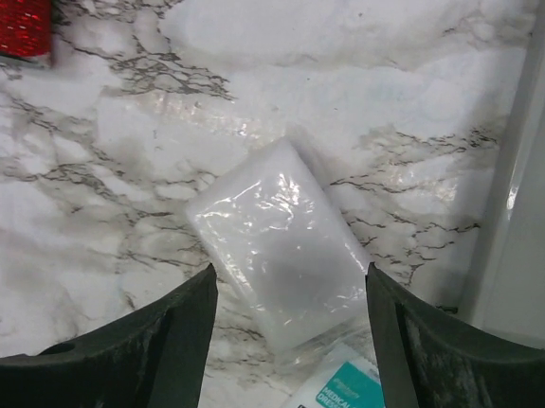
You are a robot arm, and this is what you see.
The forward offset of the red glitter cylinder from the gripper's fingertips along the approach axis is 112 millimetres.
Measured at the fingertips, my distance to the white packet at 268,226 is 44 millimetres.
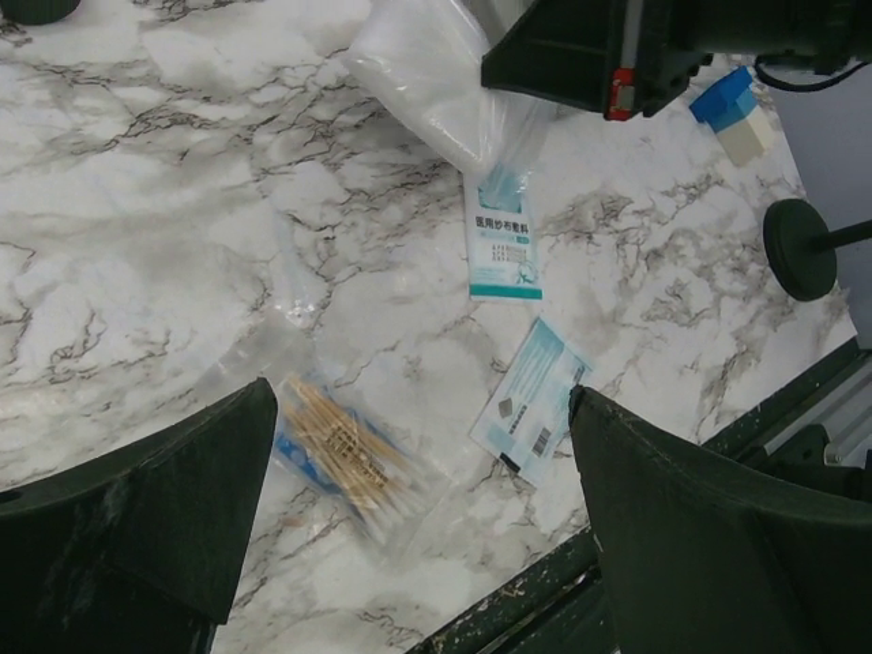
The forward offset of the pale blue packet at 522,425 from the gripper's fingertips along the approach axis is 94 millimetres.
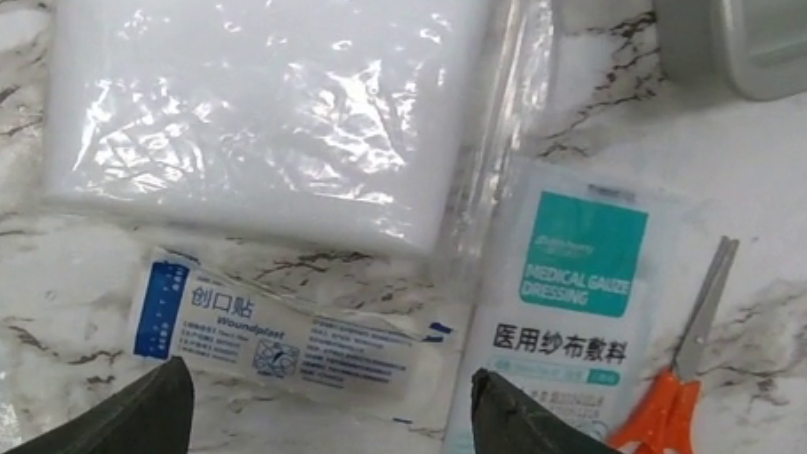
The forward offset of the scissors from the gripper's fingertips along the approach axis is 29 millimetres.
